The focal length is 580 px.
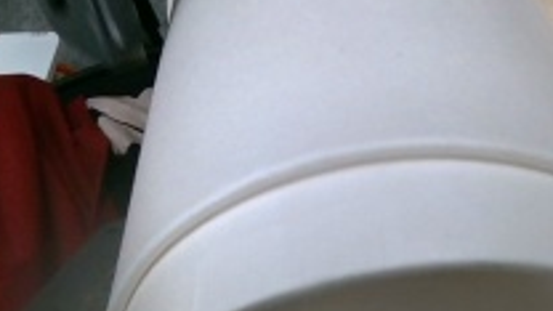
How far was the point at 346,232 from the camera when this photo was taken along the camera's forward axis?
0.147 ft

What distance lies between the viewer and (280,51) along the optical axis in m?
0.06

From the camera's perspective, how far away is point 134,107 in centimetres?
36.5

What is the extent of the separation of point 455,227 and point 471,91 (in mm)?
16

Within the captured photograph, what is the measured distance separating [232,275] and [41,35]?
110.3 centimetres

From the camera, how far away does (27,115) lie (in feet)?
1.07

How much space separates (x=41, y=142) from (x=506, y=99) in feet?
0.99

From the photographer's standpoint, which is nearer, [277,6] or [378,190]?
[378,190]

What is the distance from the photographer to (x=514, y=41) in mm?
65

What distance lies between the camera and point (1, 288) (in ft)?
0.76

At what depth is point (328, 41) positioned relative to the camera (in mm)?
62

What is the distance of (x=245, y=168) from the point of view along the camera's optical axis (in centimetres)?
5.2

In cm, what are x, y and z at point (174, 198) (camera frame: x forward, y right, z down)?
(5.5, -1.0, 0.4)

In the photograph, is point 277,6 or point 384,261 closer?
point 384,261

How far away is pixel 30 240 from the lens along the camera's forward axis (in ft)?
0.83

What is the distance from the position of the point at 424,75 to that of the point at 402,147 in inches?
0.42

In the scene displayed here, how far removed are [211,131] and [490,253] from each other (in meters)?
0.03

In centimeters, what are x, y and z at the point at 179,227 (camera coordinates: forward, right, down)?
(5.2, -0.9, 0.7)

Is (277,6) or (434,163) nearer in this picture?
(434,163)

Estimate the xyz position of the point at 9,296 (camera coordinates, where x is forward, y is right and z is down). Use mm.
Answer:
(233, -107, 57)
